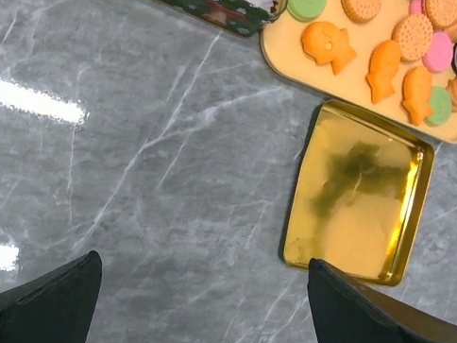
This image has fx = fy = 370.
Would sliding the pale orange cookie near column 413, row 33 leftward in the image start closing the horizontal gap to the orange fish cookie near column 325, row 41? Answer in JSON.
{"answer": "yes"}

After giving the photo a quarter turn to the right, is the gripper above or below the pale orange cookie near column 413, row 33? Answer in JSON.
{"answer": "above"}

